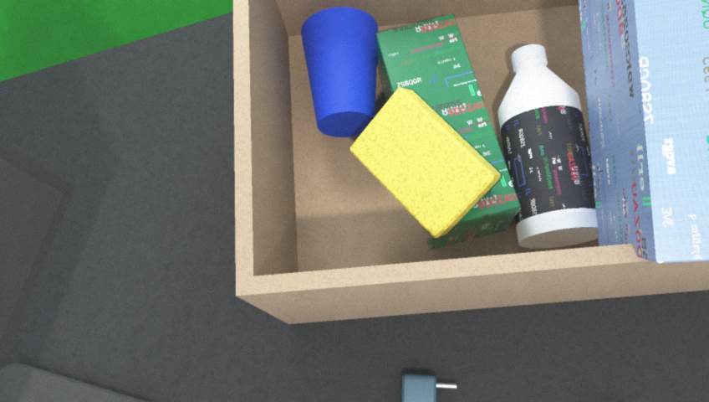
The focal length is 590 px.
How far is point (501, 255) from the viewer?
34.7 cm

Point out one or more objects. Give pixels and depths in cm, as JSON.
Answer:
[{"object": "bottle", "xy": [547, 155], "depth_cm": 46.8}, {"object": "sponge", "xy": [425, 162], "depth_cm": 43.1}, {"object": "cup", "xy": [341, 69], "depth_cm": 50.6}]

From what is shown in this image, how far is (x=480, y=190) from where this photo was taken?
1.360ft

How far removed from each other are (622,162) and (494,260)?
3.97 inches

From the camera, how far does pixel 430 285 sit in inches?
14.44

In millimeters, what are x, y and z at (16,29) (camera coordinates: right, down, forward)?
(-493, -249, 854)

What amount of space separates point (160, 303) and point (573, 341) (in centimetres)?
36.3

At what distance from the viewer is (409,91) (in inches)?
17.41

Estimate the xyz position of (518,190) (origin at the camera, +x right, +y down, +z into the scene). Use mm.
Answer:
(135, -9, 481)

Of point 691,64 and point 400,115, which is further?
point 400,115

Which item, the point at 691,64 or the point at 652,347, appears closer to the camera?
the point at 691,64

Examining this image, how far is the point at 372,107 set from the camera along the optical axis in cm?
51.5

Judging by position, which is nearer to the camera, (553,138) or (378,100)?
(553,138)

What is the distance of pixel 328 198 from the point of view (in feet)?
1.78

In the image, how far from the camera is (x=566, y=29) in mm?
576

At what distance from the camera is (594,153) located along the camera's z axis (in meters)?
0.44

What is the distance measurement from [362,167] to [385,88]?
0.08 metres

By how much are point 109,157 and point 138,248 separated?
0.329 ft
